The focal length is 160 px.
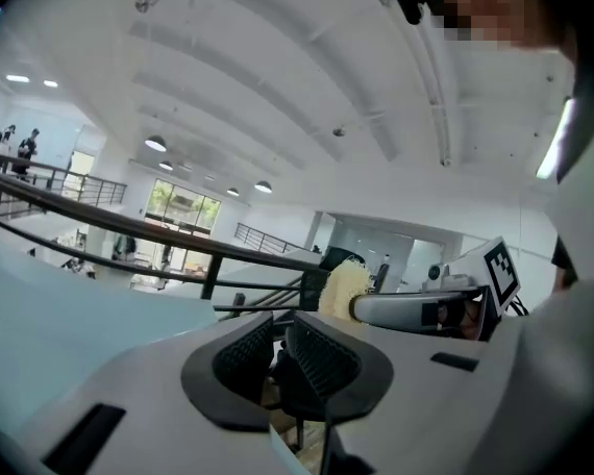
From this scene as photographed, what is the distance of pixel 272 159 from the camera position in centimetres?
472.2

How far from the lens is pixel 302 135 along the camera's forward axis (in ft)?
11.376

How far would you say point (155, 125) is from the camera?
3.029 meters

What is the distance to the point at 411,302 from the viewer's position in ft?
0.355

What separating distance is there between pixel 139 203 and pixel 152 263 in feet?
8.169

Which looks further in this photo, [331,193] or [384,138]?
[331,193]

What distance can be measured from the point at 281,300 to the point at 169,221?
5762mm

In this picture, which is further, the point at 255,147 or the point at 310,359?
the point at 255,147

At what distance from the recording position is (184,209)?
18.541 ft

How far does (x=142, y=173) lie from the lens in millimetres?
4339

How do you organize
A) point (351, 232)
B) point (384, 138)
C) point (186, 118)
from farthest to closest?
1. point (351, 232)
2. point (186, 118)
3. point (384, 138)

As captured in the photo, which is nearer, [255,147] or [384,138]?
[384,138]

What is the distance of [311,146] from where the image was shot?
379.6 cm

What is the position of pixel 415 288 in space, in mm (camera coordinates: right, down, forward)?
(3070, 1310, 3525)

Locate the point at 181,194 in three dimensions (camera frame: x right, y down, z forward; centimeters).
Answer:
(-480.2, -181.4, 547.1)

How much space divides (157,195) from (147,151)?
1804 mm

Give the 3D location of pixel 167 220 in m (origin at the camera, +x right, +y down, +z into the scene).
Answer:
(-5.348, -0.692, 5.267)

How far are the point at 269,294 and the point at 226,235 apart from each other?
454.0 cm

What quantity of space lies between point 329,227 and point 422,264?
296.5 cm

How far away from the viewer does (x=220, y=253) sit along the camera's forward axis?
0.788m

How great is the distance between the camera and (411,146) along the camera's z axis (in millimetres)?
2525

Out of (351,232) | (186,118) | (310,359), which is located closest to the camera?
(310,359)

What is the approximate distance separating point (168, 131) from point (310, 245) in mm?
5798
